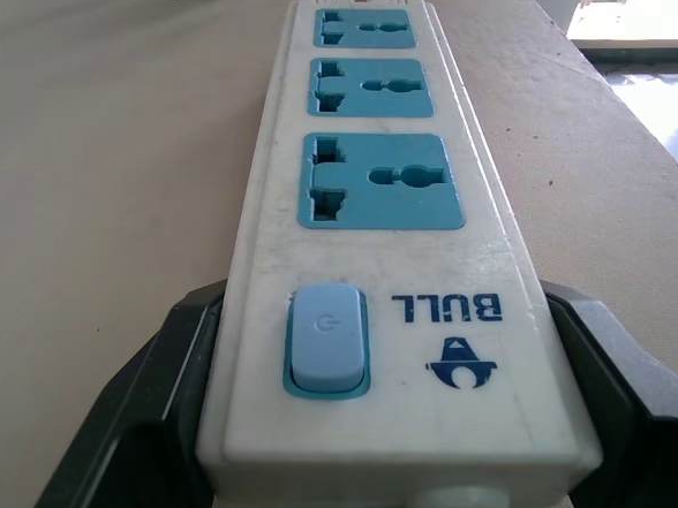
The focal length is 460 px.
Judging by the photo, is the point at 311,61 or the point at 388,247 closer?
the point at 388,247

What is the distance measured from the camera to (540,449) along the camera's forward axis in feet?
0.20

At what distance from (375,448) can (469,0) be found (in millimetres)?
260

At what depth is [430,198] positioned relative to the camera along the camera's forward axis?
0.302 feet

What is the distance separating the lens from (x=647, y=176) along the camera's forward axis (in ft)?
0.48

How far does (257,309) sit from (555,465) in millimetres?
48

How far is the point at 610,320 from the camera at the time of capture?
0.236 feet

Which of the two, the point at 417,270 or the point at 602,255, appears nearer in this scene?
the point at 417,270

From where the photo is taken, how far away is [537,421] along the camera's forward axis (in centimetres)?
6.3

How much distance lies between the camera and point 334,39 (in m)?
0.15

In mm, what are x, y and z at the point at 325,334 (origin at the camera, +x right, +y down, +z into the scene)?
(-2, 12, 67)

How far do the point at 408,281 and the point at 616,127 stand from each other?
138 millimetres

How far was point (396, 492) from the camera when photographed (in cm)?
6.6

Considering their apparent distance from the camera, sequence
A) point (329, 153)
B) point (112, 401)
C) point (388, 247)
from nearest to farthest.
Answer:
1. point (112, 401)
2. point (388, 247)
3. point (329, 153)

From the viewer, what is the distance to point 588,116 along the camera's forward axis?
0.564 feet

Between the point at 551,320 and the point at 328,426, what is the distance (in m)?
0.04

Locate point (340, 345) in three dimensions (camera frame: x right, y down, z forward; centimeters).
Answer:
(0.0, 1.3, 6.6)

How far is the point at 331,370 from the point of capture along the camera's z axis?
64mm

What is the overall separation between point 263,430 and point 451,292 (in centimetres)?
3.7

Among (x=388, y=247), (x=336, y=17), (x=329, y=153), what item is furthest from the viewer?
(x=336, y=17)

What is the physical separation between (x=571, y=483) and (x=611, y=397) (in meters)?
0.01

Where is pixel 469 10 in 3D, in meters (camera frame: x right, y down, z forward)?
(0.069, -0.129, 0.241)
